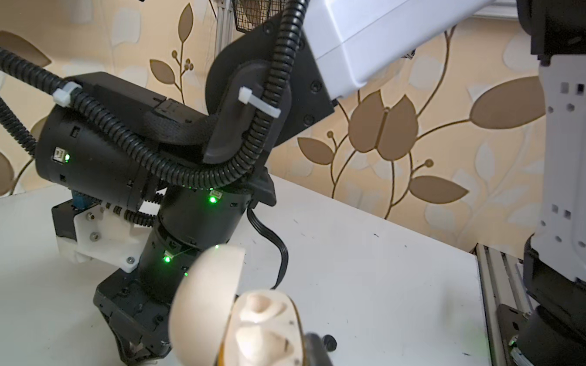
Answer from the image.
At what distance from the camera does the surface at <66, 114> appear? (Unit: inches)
5.9 inches
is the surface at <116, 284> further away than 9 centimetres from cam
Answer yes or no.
yes
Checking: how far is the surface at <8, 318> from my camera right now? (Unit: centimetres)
26.5 centimetres
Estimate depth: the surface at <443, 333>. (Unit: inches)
15.5 inches
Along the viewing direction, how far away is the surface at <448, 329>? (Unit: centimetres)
39.9 centimetres
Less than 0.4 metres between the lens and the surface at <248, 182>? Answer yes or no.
yes
